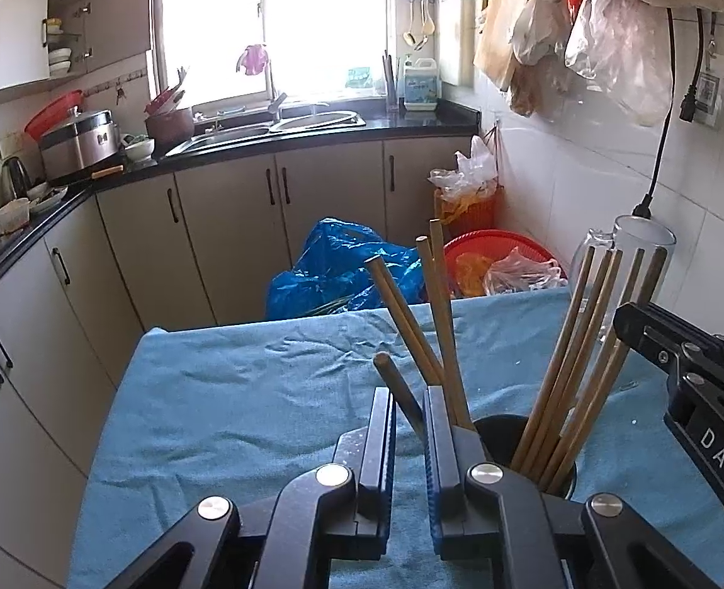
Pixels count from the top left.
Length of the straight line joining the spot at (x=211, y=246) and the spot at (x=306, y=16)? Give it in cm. 115.4 centimetres.
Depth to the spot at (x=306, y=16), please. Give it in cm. 147.2 centimetres.
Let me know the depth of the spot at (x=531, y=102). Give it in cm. 83.0 centimetres.
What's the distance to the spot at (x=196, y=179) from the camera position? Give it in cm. 123.1 centimetres.
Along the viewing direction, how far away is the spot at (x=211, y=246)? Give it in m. 1.380 metres.
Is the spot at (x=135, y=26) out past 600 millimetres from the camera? Yes.
